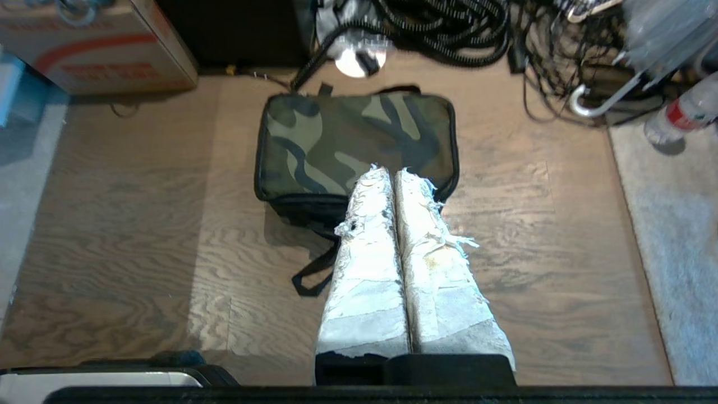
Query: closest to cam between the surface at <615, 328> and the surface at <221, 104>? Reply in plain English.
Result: Should be the surface at <615, 328>.
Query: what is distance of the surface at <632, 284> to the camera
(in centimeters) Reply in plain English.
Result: 64.7 centimeters or so.
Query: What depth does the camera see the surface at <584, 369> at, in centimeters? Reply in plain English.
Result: 60.8 centimeters or so.
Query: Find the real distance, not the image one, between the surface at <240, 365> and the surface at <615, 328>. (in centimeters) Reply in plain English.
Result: Around 65.9 centimeters, point to point.
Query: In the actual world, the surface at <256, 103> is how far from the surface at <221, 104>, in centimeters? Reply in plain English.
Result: Just about 8.1 centimeters.
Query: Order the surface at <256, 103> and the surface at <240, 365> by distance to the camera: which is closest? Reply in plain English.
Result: The surface at <240, 365>, I think.
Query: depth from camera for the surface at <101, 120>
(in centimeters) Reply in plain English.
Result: Estimated at 81.6 centimeters.
